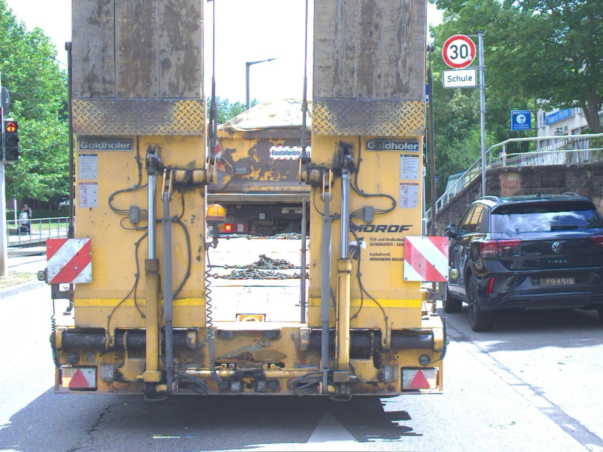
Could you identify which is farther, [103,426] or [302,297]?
[302,297]

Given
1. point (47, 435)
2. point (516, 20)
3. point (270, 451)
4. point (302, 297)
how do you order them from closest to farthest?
1. point (270, 451)
2. point (47, 435)
3. point (302, 297)
4. point (516, 20)

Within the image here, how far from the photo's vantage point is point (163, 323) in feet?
26.8

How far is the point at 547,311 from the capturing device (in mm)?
14508

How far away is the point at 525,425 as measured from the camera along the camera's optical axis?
28.5ft

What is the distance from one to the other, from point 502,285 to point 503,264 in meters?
0.26

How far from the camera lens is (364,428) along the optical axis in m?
8.87

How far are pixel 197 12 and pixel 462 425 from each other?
131 inches

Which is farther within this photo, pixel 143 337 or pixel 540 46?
pixel 540 46

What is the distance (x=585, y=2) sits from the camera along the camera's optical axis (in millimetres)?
23860

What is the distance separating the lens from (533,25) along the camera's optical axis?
79.3 ft

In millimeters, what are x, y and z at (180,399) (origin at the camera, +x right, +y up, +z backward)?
(-770, -1095, -8205)

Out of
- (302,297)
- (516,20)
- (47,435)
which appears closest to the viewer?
(47,435)

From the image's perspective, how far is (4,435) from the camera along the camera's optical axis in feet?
27.8

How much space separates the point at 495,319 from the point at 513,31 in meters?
13.1

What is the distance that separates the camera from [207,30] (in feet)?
26.4

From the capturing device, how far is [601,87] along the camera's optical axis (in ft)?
81.9

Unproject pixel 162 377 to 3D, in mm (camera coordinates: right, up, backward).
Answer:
(-879, -951, -8164)

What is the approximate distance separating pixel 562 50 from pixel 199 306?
18.0 metres

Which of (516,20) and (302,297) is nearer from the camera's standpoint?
(302,297)

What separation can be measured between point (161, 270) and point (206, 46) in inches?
55.7

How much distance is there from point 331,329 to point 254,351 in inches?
24.2

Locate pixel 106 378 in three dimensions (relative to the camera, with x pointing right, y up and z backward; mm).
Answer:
(-1276, -992, -8460)
